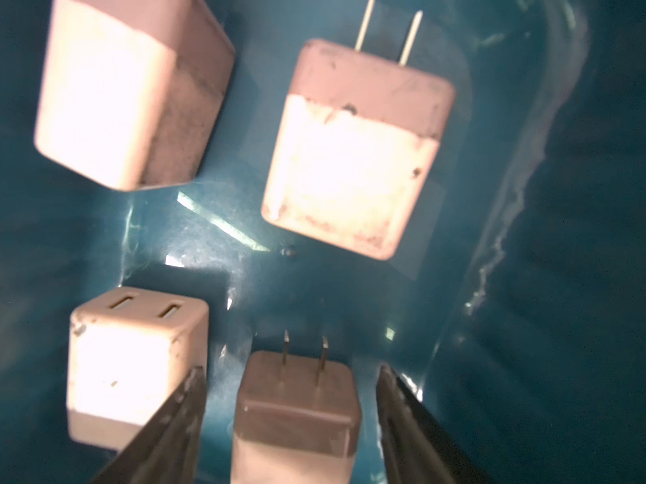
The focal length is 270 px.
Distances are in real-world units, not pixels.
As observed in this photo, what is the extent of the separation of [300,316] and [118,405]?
6.6 centimetres

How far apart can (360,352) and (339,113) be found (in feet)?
0.28

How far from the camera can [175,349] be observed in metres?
0.08

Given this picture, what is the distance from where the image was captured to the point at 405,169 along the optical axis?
6.3 cm

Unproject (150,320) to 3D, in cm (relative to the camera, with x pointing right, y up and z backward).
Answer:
(-5.4, -2.3, -8.0)

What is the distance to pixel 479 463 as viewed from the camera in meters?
0.09

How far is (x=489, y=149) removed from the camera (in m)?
0.10

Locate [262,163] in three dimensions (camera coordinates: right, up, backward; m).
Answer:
(-0.023, 0.027, -0.098)

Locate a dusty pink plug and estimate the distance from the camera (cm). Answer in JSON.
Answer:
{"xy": [296, 401], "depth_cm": 8.7}

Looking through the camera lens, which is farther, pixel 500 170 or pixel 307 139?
pixel 500 170

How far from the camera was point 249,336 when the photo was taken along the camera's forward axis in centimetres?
10.8

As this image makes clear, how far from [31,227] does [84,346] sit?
3.7 centimetres

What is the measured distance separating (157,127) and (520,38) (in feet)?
0.36

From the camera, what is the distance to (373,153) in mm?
62

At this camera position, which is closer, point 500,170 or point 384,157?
point 384,157

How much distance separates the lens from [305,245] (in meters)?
0.10

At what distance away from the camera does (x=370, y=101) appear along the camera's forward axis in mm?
61

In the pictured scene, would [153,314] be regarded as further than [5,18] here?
Yes
